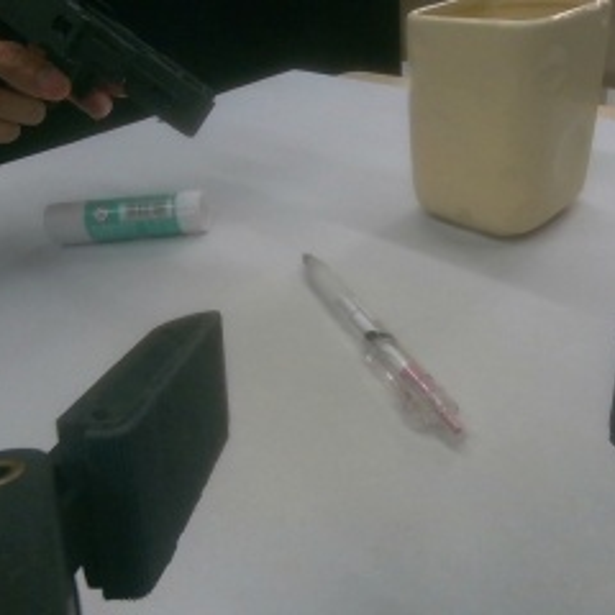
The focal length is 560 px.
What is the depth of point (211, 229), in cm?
35.2
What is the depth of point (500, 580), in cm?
15.9
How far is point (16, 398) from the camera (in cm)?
23.9
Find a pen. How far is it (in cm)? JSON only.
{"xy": [424, 398], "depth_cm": 21.8}
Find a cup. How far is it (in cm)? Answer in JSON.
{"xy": [506, 57], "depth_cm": 25.0}
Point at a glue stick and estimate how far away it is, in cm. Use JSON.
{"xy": [144, 216], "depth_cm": 33.7}
